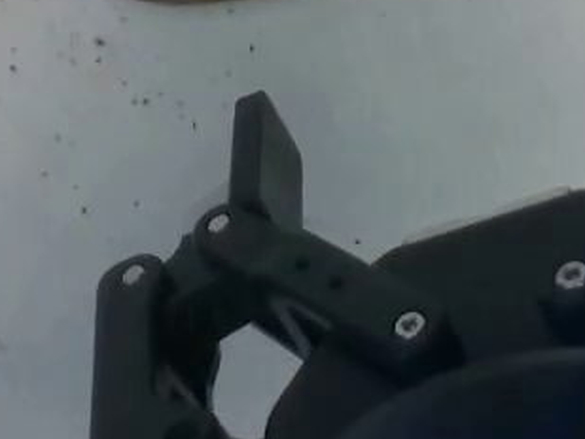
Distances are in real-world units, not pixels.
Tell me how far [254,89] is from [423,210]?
0.085m

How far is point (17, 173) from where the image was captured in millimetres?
408

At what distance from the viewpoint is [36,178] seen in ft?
1.348

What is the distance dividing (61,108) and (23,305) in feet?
0.308

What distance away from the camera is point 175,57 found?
1.258 feet

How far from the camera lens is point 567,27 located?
1.275 ft

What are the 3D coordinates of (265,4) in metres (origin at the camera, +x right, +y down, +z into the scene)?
(-0.009, -0.070, 0.374)

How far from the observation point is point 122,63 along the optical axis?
0.383m

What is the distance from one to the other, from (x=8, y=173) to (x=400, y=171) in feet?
0.460

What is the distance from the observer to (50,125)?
397 mm

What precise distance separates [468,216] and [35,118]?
164mm

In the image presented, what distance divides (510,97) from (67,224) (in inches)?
6.57

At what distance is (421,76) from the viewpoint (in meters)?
0.396

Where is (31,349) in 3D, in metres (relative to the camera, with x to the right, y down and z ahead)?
(-0.104, 0.052, 0.463)

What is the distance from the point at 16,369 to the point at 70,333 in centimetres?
3.0

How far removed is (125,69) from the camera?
0.385 metres

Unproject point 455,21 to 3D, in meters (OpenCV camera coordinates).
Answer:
(0.054, -0.066, 0.383)

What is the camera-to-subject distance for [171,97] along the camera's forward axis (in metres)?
0.394
